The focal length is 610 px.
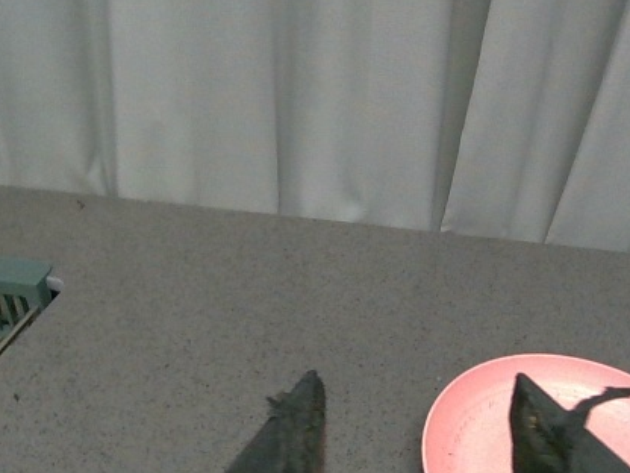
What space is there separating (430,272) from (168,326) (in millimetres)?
281

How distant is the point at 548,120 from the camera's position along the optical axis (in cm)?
64.8

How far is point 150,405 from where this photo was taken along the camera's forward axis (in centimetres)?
47.6

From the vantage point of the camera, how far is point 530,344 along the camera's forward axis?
21.52 inches

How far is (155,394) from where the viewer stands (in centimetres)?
48.6

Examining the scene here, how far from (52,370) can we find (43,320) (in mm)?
78

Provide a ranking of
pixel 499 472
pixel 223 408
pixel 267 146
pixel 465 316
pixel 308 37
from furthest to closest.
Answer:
pixel 267 146
pixel 308 37
pixel 465 316
pixel 223 408
pixel 499 472

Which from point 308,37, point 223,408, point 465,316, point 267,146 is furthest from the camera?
point 267,146

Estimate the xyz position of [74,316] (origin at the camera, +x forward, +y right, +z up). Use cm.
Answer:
(58.0, -22.6, -7.6)

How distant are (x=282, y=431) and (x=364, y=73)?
24.19 inches

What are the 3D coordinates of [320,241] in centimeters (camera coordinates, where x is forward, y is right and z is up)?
(71.0, 0.7, -0.7)

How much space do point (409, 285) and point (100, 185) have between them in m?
0.429

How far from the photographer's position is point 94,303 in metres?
0.597

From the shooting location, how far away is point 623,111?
2.008 feet

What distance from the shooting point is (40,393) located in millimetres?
487

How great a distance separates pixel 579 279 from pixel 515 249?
84mm

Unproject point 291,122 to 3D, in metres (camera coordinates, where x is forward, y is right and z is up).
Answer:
(0.710, -0.026, 0.130)

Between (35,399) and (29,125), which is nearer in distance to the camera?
(35,399)

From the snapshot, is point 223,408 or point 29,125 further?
point 29,125

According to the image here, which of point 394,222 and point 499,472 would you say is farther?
point 394,222

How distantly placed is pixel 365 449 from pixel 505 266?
0.321m

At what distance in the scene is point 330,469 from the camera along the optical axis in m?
0.420

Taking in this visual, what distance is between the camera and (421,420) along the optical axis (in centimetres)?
46.2
